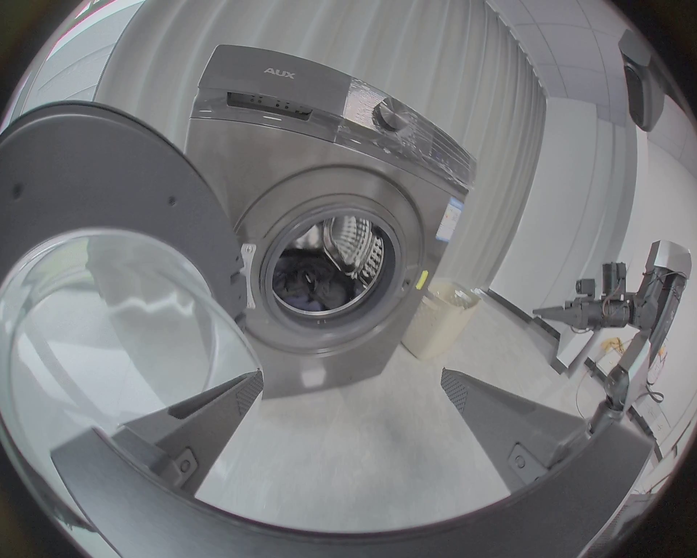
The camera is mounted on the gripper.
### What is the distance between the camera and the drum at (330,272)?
23.1 in

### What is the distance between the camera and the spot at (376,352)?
23.9 in

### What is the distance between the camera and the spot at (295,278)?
22.5 in

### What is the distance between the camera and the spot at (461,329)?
36.9 in

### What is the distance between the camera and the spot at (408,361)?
33.7 in

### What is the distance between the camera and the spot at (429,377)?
30.8 in

